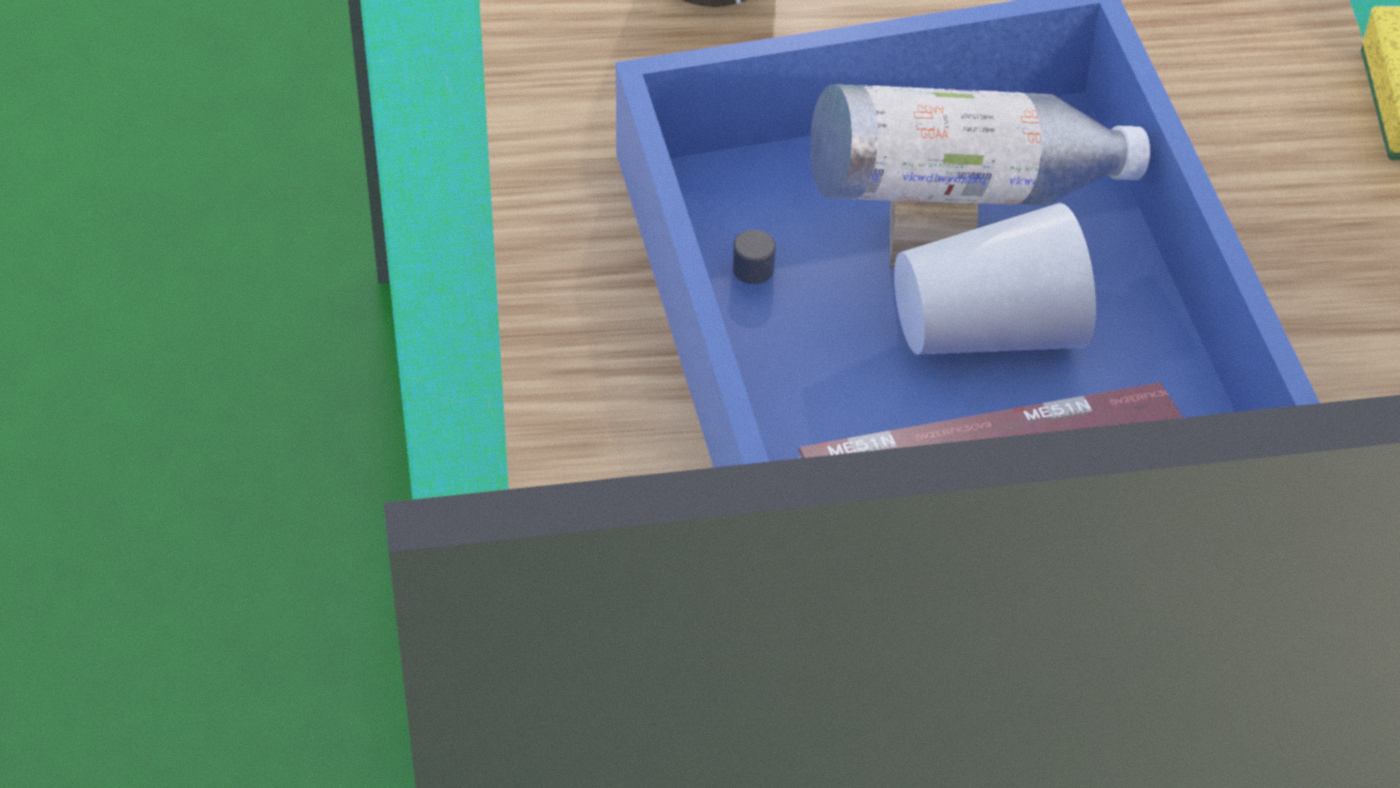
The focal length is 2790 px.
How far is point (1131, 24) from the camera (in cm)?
162.2
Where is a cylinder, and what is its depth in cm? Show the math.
Pixel: (754, 256)
Endpoints: (752, 283), (755, 230)
Size in the image = √((755 - 752)² + (283 - 230)²) = 53 px
Physical size ≈ 3.0 cm
Distance = focal length · physical size / size in the image = 2790 · 3.0 / 53 = 157.9 cm
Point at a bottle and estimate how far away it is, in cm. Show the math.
Pixel: (963, 146)
Endpoints: (810, 140), (1149, 153)
Size in the image = √((1149 - 810)² + (153 - 140)²) = 339 px
Physical size ≈ 19.4 cm
Distance = focal length · physical size / size in the image = 2790 · 19.4 / 339 = 159.7 cm
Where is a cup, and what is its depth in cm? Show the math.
Pixel: (1000, 287)
Endpoints: (897, 304), (1092, 272)
Size in the image = √((1092 - 897)² + (304 - 272)²) = 198 px
Physical size ≈ 10.9 cm
Distance = focal length · physical size / size in the image = 2790 · 10.9 / 198 = 153.6 cm
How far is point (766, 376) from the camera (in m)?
1.541
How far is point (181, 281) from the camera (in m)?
2.610
